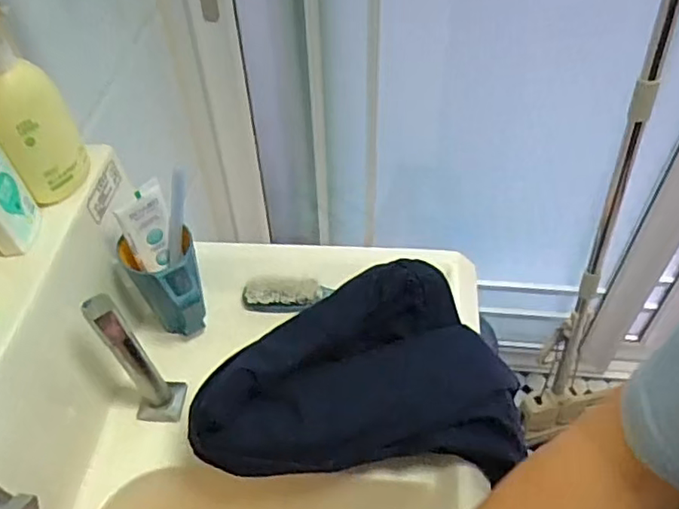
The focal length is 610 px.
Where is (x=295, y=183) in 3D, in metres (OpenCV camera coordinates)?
(-0.091, -0.144, 1.234)

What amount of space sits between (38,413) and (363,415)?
12.11 inches

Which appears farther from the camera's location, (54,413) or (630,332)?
(630,332)

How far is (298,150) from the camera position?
1.179 meters

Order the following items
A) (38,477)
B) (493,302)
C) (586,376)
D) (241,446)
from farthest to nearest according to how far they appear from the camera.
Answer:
1. (586,376)
2. (493,302)
3. (38,477)
4. (241,446)

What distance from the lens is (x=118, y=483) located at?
0.543m

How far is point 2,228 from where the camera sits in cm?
48.8

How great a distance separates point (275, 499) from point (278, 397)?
161 millimetres

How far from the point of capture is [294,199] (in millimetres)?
1260

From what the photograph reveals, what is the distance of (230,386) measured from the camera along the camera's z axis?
0.498m

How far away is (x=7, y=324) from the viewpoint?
53.9 cm

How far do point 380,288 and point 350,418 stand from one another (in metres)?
0.118

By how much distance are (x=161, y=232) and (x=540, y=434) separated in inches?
44.30

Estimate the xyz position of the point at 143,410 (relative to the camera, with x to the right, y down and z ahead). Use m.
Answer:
(-0.194, 0.155, 0.588)

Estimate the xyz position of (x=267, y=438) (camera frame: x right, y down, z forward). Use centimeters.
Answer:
(-6.0, 15.2, 49.4)

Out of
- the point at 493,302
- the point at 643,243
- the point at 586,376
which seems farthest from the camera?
the point at 586,376

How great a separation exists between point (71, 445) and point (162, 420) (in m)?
0.088

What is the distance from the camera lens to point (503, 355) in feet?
4.930

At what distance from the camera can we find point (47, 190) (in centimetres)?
53.6

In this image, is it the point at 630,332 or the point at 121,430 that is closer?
the point at 121,430

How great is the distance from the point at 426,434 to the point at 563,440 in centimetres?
20.8

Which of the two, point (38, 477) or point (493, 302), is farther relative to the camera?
point (493, 302)

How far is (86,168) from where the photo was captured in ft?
1.856
